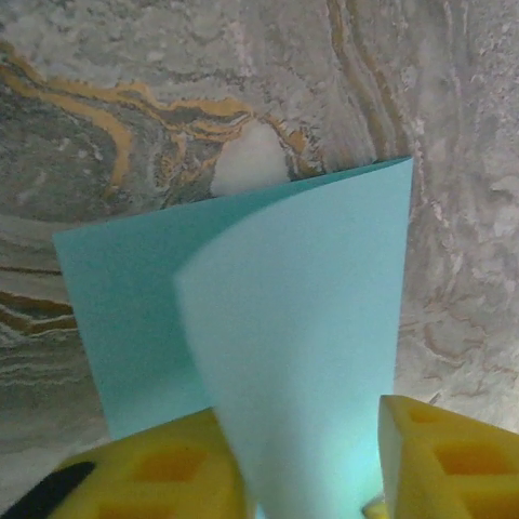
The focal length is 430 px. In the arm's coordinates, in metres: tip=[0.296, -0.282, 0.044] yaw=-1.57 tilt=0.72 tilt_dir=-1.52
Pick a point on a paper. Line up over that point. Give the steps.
Paper: at (265, 292)
Spot straight below the gripper: (271, 379)
Error right in the picture: about 0.002 m
Error up in the picture: about 0.022 m
Picture right, in the arm's axes = (cos(yaw), sin(yaw)) = (cos(-1.57), sin(-1.57)) = (0.001, -1.000)
Picture up, in the arm's axes = (-sin(yaw), cos(yaw)) = (1.000, 0.001)
Move = error right * picture right + error up * picture up = 0.002 * (0.001, -1.000) + 0.022 * (1.000, 0.001) = (0.022, -0.002) m
Target = tip + move = (0.296, -0.282) + (0.022, -0.002) = (0.318, -0.284) m
Distance to move = sqrt(0.022^2 + (-0.002)^2) = 0.022 m
Lined up to begin with (within 0.02 m)? 0.022 >= 0.02, so no
